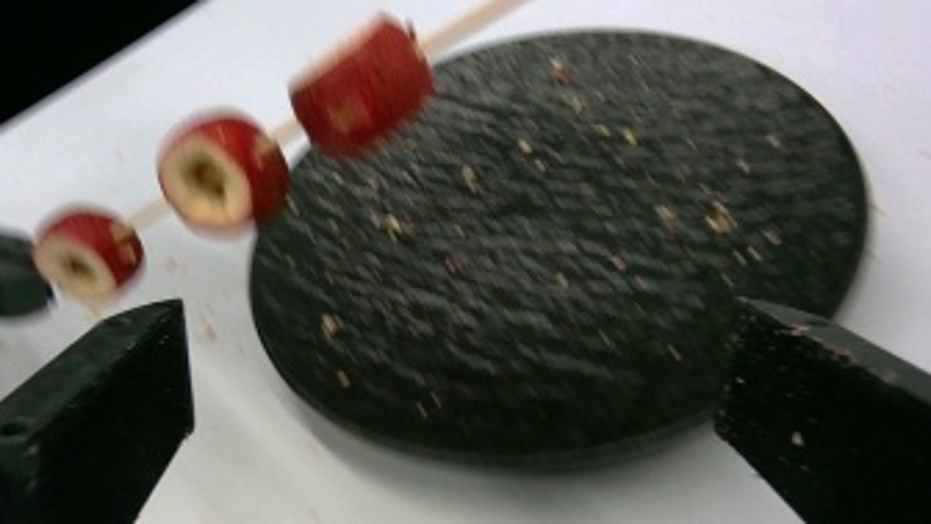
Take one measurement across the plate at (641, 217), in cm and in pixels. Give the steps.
Actual size ≈ 19.7 cm
Edge pixels: (267, 349), (846, 142)
Size in the image = √((846 - 267)² + (349 - 142)²) = 615 px
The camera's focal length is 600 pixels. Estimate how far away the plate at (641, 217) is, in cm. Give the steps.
Distance = focal length × actual size / size in the image = 600 × 19.7 / 615 = 19.2 cm
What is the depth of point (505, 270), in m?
0.212
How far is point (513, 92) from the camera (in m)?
0.269
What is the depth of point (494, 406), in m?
0.170
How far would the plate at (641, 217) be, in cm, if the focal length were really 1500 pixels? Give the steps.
Distance = focal length × actual size / size in the image = 1500 × 19.7 / 615 = 48.0 cm
